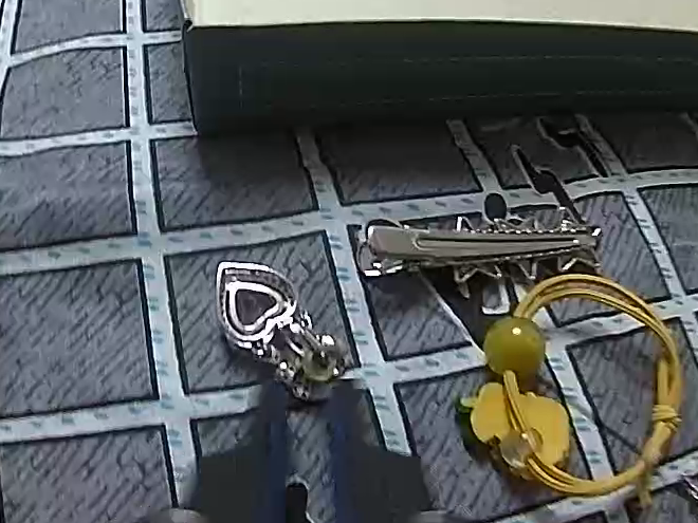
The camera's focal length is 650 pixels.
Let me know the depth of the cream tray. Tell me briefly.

About 15.7 cm from the camera.

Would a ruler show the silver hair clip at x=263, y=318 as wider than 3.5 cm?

no

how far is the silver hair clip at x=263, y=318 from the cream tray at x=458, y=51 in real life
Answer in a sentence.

My estimate is 8.2 cm.

